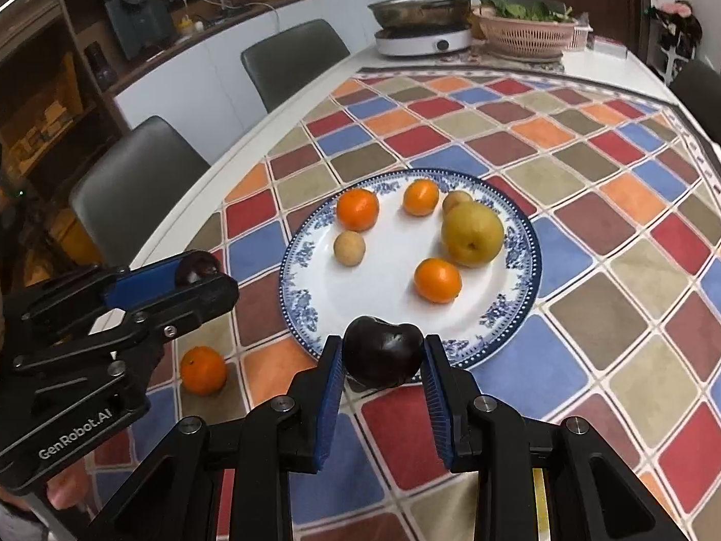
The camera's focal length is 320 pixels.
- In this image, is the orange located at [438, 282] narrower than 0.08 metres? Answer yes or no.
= Yes
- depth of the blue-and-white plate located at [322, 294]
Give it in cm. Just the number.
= 25
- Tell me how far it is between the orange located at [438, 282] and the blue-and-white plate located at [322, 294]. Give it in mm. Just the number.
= 97
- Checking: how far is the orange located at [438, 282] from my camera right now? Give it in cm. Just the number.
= 21
